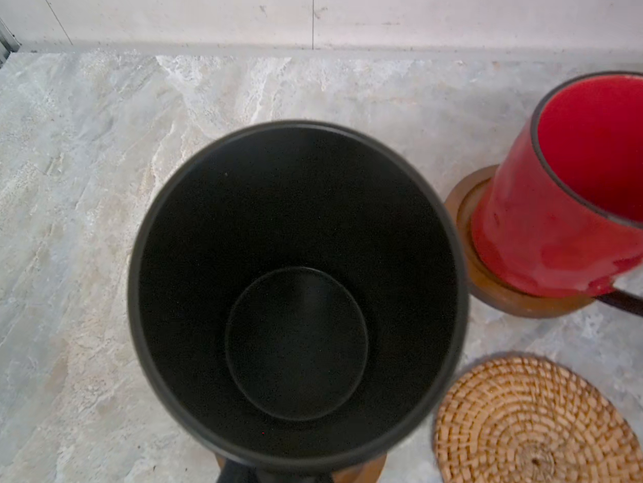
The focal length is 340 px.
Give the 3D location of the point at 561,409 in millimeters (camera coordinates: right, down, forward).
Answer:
(137, 92, 220)

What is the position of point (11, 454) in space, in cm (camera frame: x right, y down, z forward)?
(-20.9, 13.4, 19.4)

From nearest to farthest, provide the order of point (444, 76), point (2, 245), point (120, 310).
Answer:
point (120, 310), point (2, 245), point (444, 76)

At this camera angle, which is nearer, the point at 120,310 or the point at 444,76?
the point at 120,310

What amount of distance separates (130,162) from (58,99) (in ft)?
0.440

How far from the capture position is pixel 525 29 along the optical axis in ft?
1.237

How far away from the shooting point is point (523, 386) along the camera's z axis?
0.224 metres

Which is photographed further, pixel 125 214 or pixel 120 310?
pixel 125 214

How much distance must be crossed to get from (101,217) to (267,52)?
0.779ft

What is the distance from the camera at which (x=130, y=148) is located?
12.36 inches

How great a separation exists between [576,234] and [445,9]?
270mm

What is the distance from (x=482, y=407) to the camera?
0.219 m

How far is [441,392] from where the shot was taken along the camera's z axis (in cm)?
7.6

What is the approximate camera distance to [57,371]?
220mm

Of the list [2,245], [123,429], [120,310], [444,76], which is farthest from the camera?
[444,76]

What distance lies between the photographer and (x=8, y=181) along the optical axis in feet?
0.969

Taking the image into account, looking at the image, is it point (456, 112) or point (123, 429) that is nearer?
point (123, 429)

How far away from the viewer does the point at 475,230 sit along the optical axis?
254 millimetres

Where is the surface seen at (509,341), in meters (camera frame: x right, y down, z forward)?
(0.118, 0.061, 0.242)

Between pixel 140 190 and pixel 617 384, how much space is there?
0.364 metres

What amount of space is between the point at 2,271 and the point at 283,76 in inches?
12.05

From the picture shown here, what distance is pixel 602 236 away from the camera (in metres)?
0.177

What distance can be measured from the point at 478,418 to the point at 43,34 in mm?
596
